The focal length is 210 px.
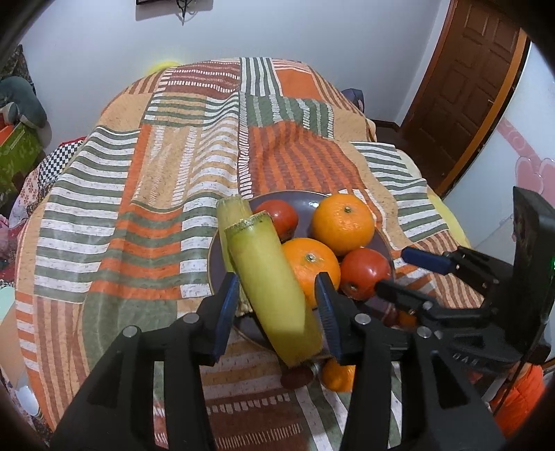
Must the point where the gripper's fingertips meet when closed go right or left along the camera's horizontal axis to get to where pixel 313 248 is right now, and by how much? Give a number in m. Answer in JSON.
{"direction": "right", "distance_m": 0.029}

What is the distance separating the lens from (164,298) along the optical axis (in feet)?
0.58

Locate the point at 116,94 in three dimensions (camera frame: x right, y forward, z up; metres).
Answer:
(-0.933, 0.786, 0.744)

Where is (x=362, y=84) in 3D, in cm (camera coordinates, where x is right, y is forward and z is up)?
(68.5, 137.2, 113.2)

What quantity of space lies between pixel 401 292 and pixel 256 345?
0.414 ft

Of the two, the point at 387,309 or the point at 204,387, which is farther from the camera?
the point at 387,309

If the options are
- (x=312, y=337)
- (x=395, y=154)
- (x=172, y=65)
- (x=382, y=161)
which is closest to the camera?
(x=312, y=337)

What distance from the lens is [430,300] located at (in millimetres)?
113

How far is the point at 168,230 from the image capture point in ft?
0.72

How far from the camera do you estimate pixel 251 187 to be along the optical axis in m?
0.27

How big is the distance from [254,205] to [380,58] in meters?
1.79

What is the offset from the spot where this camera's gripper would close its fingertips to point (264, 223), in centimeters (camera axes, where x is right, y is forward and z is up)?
(-0.9, 1.5, 3.5)

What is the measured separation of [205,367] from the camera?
14.1 cm

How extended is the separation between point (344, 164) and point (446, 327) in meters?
0.28

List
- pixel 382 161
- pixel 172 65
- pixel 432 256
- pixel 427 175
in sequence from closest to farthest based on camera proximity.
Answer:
1. pixel 432 256
2. pixel 382 161
3. pixel 172 65
4. pixel 427 175

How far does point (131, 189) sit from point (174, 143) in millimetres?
106

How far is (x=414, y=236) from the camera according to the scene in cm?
27.2

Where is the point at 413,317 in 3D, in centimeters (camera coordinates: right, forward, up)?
(13.4, 16.5, -9.3)

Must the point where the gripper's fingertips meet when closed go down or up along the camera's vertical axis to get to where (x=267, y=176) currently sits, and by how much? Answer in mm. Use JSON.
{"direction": "up", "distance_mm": 99}

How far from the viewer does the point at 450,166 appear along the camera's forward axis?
4.571 ft

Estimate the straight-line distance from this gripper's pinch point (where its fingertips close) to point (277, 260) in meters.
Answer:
0.01

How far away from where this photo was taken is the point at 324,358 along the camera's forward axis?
15.8cm

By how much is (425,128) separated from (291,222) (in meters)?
2.16

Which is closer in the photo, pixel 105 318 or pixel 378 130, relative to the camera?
pixel 105 318

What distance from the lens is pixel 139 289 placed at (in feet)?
0.57

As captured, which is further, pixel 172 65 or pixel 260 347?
pixel 172 65

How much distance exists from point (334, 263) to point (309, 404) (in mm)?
128
